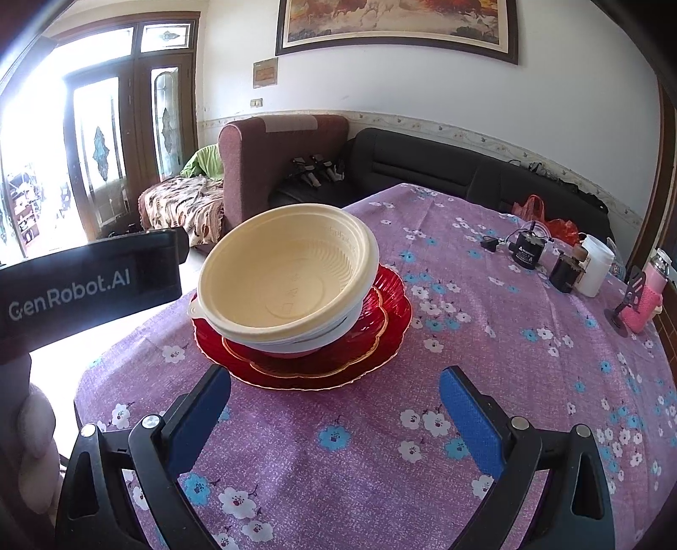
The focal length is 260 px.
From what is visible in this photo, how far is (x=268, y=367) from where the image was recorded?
7.49 inches

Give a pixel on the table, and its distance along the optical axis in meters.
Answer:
(508, 381), 0.213 meters

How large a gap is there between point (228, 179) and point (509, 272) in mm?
1320

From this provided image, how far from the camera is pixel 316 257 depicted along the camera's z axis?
24.6 cm

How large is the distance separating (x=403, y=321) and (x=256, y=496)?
0.183 m

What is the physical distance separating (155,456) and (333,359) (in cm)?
16.6

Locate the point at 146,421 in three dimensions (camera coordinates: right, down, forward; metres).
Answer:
(-0.062, 0.042, 0.060)

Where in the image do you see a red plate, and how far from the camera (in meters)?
(381,339), 0.219 meters

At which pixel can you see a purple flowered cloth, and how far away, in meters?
[487, 360], 0.237 meters

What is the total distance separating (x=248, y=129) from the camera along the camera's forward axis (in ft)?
3.355

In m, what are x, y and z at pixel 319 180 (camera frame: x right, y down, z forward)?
(-0.087, -0.624, 1.369)

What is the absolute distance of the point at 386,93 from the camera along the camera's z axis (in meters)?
1.409

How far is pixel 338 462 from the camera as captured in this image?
0.156 meters

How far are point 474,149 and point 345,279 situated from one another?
1.692 meters

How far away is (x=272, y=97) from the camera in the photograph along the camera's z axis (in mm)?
1845

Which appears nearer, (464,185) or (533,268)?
(533,268)

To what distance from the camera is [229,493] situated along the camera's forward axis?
126 mm

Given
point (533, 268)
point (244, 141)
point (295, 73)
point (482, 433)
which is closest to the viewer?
point (482, 433)

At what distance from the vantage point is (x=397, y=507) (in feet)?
0.424

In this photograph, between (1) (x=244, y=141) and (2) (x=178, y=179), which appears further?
(2) (x=178, y=179)
